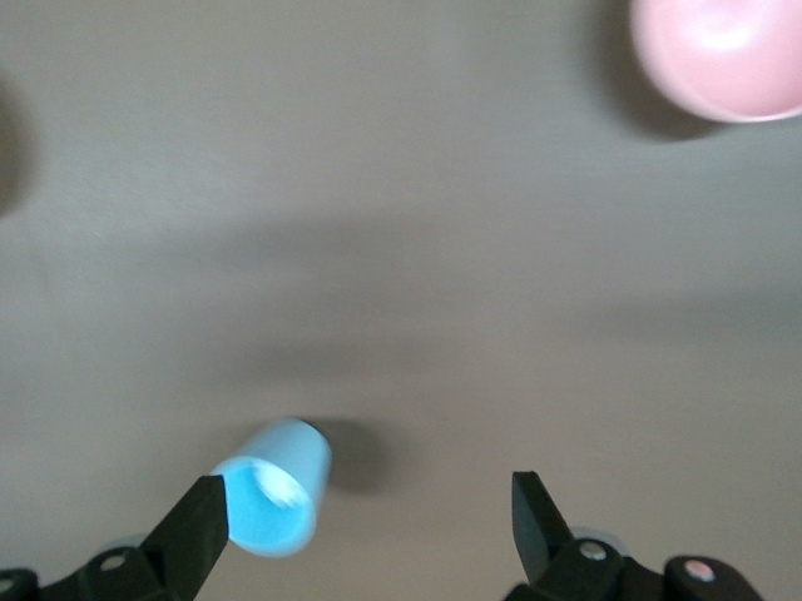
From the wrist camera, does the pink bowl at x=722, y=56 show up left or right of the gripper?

Should be right.

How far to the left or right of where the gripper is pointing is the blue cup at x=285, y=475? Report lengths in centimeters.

Estimate: 7.2 centimeters left.

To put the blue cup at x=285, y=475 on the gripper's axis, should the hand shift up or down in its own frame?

You'd move down.

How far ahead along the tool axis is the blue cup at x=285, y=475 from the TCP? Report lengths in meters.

0.170 meters forward.

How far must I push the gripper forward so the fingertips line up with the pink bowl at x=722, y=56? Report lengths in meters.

About 0.167 meters, forward only.

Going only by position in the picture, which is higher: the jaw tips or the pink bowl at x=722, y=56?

In the picture, the pink bowl at x=722, y=56 appears higher than the jaw tips.

